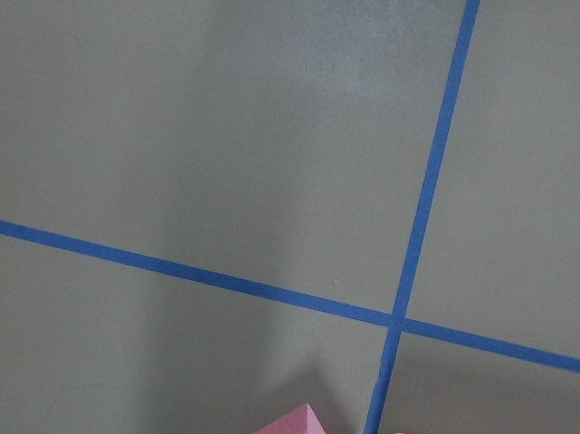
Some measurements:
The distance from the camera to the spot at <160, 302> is 37.9 centimetres.
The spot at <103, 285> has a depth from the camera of 38.1 centimetres.
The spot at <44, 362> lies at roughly 38.1 centimetres from the camera.
